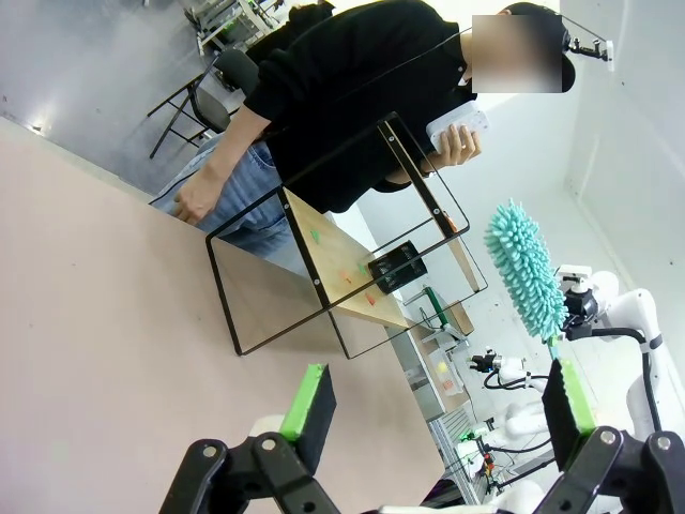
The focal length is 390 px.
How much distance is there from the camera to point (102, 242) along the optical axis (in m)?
0.475

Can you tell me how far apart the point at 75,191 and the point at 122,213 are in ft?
0.343

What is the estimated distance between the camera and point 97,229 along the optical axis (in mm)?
478

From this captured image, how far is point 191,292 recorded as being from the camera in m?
0.652

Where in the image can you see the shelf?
(343, 257)

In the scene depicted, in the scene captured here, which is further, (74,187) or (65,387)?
(74,187)

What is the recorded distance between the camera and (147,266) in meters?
0.558

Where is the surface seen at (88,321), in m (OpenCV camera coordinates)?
(-0.295, 0.069, 0.380)

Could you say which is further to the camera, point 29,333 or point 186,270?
point 186,270

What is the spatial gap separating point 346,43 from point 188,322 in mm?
605

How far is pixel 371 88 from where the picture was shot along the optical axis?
748mm

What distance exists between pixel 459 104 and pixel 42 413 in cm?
90.5

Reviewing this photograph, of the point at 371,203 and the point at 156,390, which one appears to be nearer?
the point at 156,390

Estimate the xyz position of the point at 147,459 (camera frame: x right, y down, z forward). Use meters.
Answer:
(-0.214, 0.216, 0.350)

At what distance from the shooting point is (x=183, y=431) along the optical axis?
1.434ft

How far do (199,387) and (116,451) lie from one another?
0.213 meters

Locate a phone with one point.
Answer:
(454, 118)

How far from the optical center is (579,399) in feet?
0.336

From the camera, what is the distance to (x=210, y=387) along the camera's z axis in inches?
21.69
